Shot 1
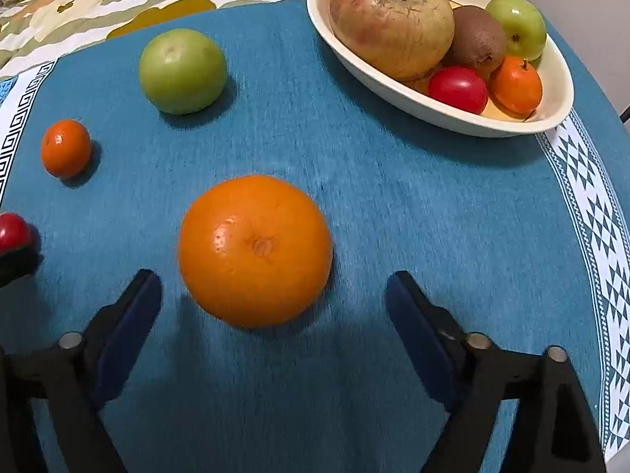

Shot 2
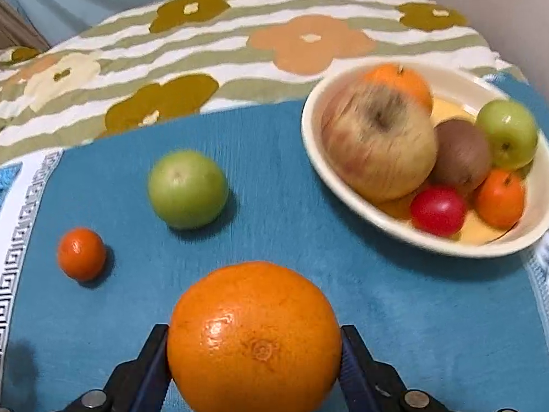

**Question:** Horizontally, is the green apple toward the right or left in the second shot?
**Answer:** left

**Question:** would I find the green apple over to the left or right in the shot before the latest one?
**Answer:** left

